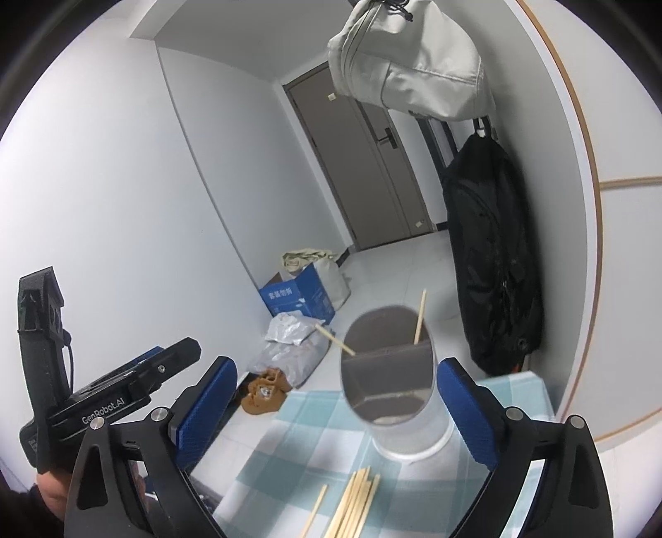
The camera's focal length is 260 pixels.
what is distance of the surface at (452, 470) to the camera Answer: Approximately 22.7 cm.
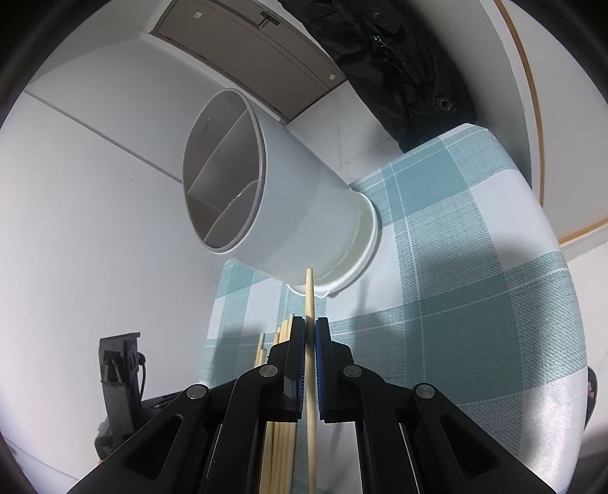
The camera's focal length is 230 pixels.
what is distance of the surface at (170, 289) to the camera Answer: Approximately 101.1 cm.
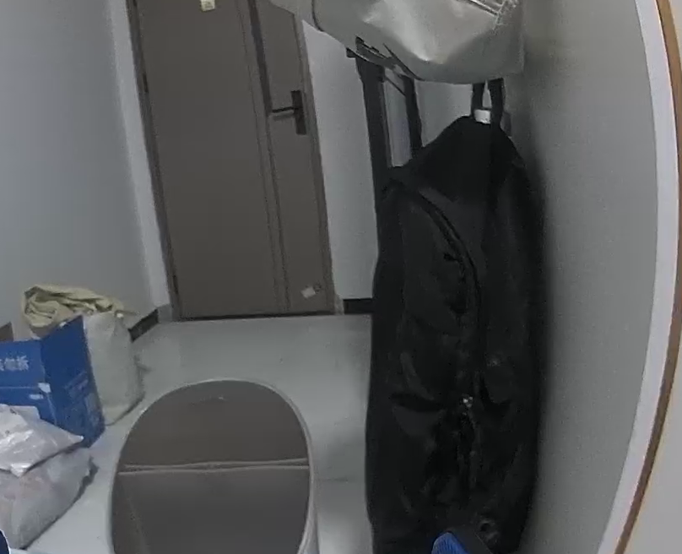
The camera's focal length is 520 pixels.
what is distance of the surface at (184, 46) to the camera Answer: Approximately 235.1 cm.
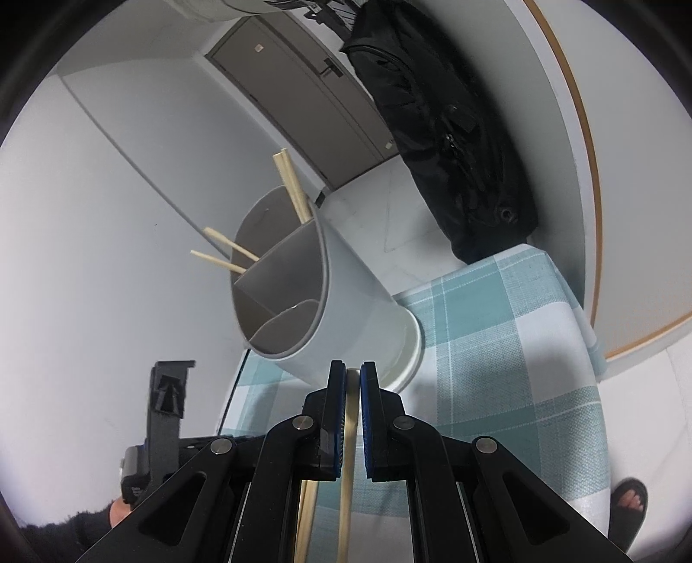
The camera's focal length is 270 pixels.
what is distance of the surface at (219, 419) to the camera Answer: Approximately 102.4 cm.
